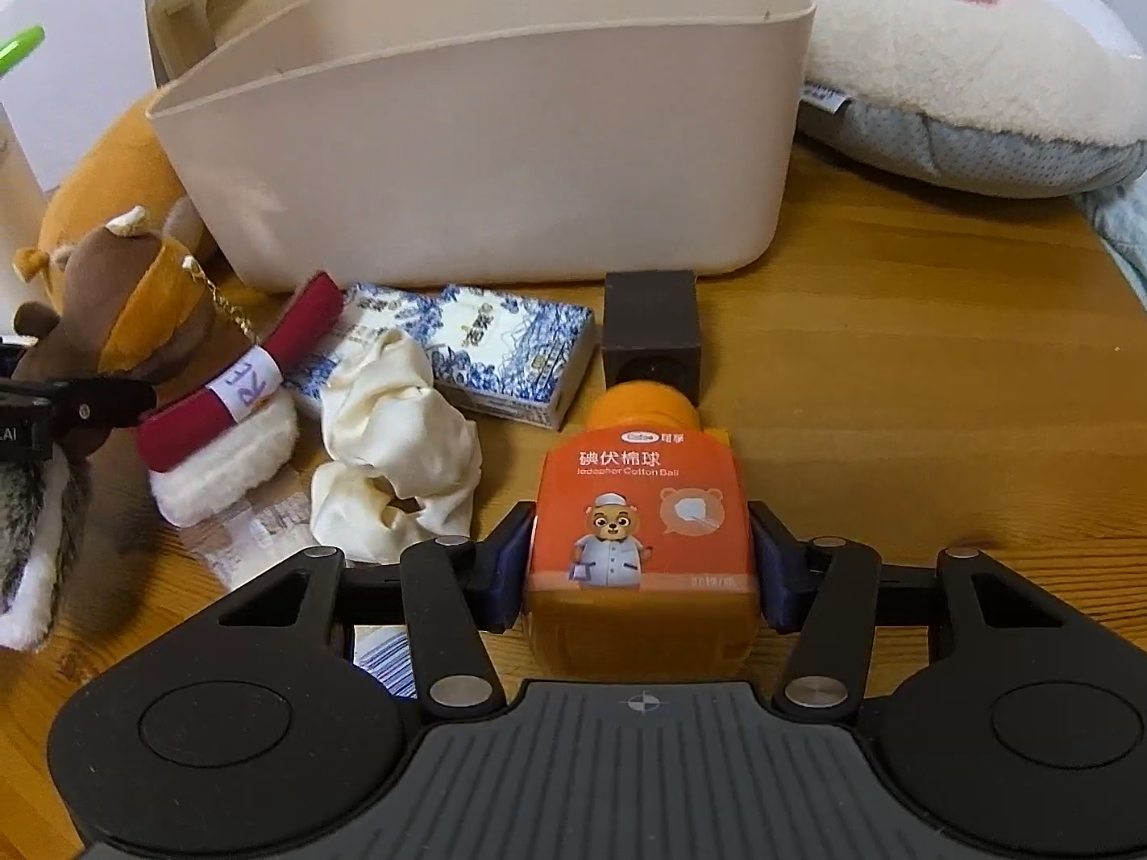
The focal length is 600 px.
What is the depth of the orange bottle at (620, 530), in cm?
11.7
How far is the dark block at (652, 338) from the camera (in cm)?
19.6
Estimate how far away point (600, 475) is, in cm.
12.4
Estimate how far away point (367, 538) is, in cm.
15.5
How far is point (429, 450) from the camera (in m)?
0.159
